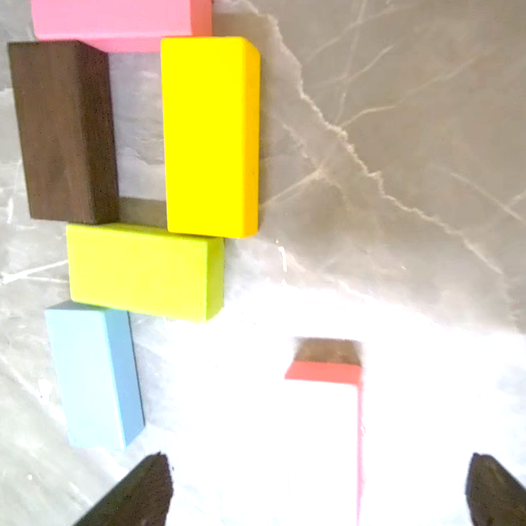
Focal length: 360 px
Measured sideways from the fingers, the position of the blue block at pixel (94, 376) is 9.3 centimetres left.
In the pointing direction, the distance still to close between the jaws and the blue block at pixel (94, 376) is 5.3 centimetres.
